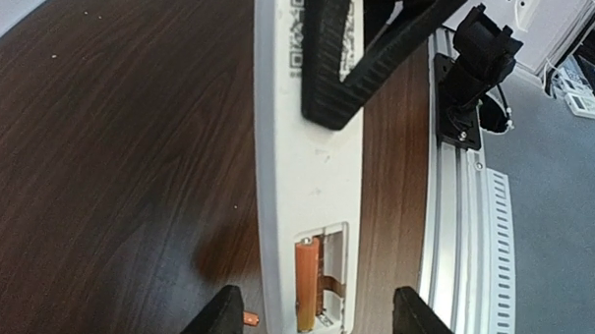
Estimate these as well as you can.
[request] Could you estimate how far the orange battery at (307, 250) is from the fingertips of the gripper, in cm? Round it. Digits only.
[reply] 2
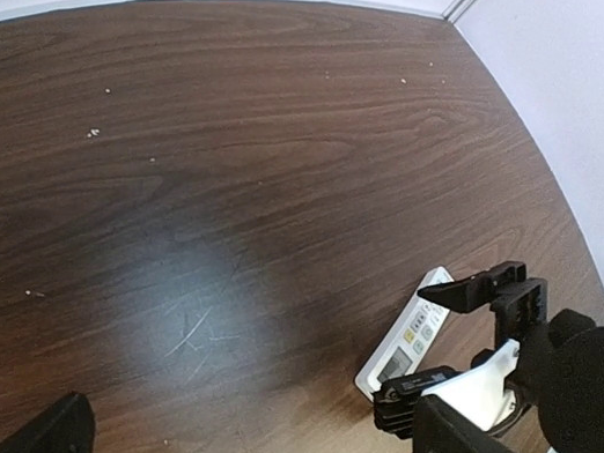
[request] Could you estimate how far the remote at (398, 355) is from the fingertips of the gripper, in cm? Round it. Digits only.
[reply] 24
